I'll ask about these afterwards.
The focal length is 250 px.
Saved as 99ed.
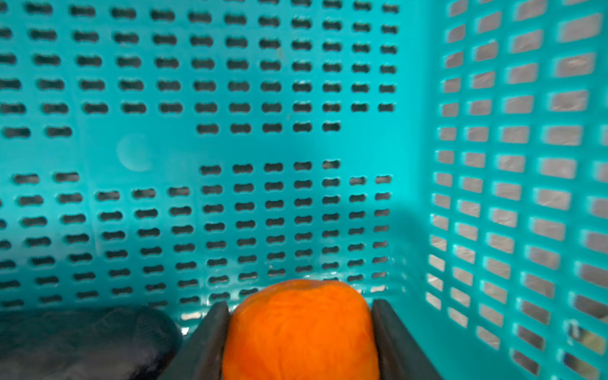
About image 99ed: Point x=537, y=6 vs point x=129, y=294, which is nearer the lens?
Point x=537, y=6.
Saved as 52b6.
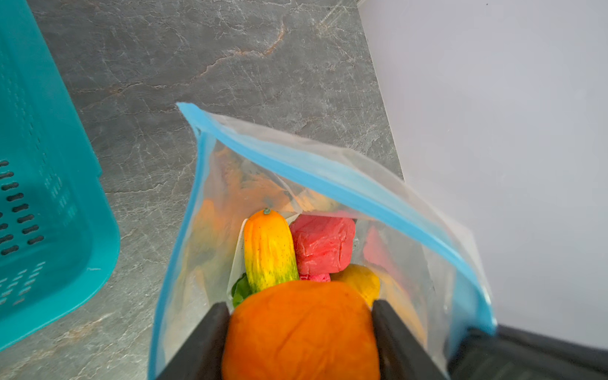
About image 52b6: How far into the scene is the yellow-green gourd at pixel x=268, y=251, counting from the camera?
Maybe 8.5 in.
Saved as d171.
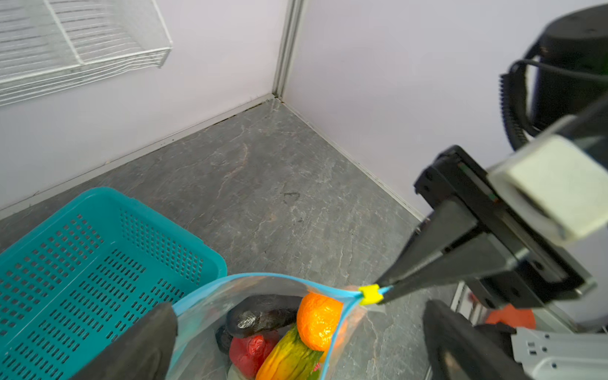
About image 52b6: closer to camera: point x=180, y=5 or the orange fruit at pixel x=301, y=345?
Going with the orange fruit at pixel x=301, y=345.
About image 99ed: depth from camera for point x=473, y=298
Maybe 5.0 in.
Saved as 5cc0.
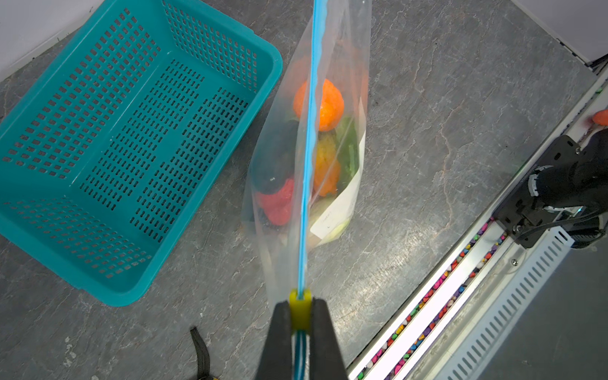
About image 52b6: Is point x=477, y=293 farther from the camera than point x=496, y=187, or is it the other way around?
Point x=496, y=187 sits farther back.
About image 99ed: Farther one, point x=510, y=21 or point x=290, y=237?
My answer is point x=290, y=237.
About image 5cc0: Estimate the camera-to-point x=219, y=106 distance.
Around 16.4 in.
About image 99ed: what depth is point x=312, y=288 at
Somewhere near 3.5 in.
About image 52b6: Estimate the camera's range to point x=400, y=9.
19.9 in or so.
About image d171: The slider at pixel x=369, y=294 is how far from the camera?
It's 6.3 in away.
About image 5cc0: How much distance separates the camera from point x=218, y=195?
Somewhere near 15.6 in.
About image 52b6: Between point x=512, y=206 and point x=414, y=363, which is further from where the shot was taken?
Probably point x=512, y=206.
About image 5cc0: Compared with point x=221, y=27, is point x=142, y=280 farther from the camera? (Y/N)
N.
